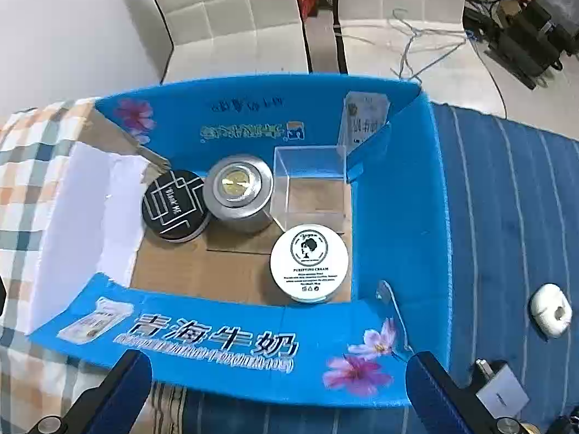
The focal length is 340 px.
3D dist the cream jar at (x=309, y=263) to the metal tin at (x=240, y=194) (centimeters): 8.7
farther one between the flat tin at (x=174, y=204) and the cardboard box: flat tin
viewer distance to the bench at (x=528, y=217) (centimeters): 30.7
